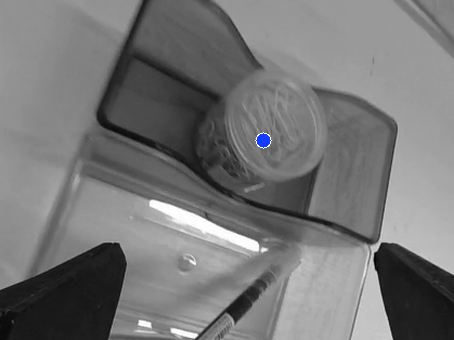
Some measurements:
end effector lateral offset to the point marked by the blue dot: 0.2 in to the right
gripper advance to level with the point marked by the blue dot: 3.4 in
